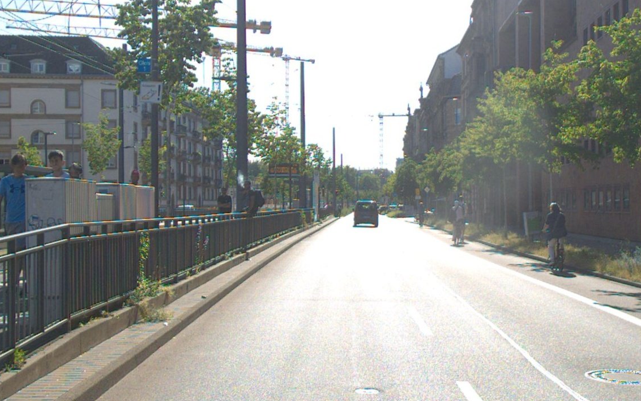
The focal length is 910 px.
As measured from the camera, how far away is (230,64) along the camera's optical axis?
2945 centimetres

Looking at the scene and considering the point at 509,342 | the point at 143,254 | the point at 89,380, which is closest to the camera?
the point at 89,380

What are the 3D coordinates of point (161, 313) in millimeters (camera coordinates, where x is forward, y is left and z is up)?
(11247, 1939, -1316)

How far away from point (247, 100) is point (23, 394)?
74.1 feet

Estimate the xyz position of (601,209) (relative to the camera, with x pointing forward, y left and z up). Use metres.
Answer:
(35.33, -10.99, -0.33)

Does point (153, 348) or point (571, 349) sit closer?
point (153, 348)

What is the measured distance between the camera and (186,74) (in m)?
17.1

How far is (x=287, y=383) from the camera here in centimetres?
808

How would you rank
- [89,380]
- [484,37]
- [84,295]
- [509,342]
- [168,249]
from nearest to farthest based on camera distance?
1. [89,380]
2. [84,295]
3. [509,342]
4. [168,249]
5. [484,37]

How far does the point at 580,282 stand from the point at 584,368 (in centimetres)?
1059

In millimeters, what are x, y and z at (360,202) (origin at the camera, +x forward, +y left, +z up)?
(65735, -2930, -124)

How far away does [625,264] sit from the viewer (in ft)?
67.1

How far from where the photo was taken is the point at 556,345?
1056cm

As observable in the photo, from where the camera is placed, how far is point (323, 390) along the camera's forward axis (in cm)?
779

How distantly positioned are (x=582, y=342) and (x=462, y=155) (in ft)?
132

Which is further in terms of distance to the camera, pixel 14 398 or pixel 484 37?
pixel 484 37

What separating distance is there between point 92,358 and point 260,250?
1780 cm

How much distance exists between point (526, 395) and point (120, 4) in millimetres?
11887

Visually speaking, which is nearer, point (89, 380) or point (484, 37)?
point (89, 380)

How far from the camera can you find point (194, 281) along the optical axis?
49.1ft

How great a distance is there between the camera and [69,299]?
856 cm

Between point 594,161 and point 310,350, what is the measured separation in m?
23.4

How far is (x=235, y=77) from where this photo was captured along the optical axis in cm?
2975
